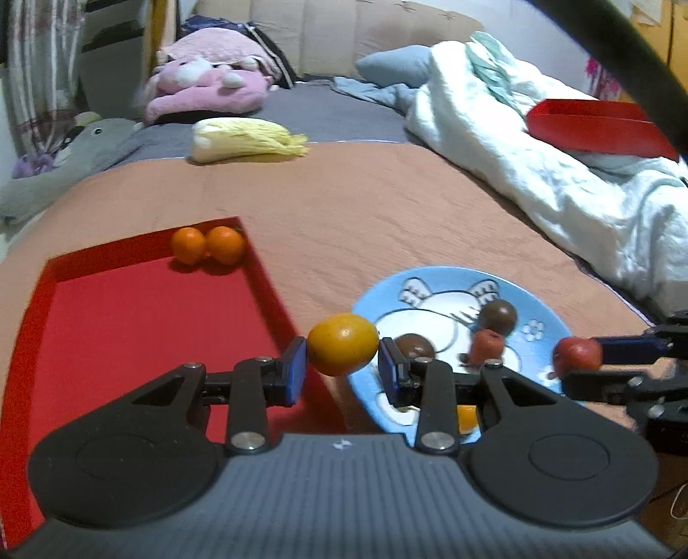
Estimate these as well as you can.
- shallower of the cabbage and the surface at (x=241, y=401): surface at (x=241, y=401)
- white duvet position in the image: (x=559, y=185)
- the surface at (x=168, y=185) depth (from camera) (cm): 43.9
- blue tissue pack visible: 0
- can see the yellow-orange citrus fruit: 1
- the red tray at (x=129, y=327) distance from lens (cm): 23.4
